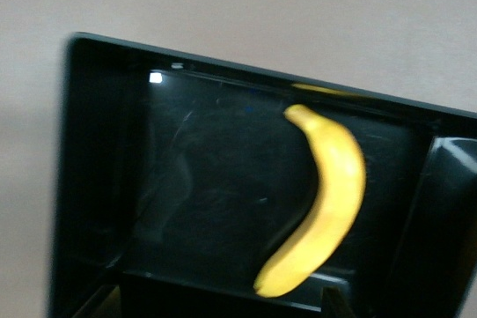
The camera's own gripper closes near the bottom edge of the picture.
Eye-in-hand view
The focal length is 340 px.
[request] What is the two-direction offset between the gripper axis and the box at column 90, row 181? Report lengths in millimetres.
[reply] To center the box at column 90, row 181 on the tool axis, the gripper moves 121 mm to the left and 46 mm up.
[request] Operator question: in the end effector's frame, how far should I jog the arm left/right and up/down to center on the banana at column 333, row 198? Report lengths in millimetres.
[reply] Shift 90 mm to the right and 30 mm up.
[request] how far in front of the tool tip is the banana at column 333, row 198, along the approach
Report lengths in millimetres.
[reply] I'd say 140 mm.
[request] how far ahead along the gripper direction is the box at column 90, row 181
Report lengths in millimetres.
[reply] Estimated 133 mm.
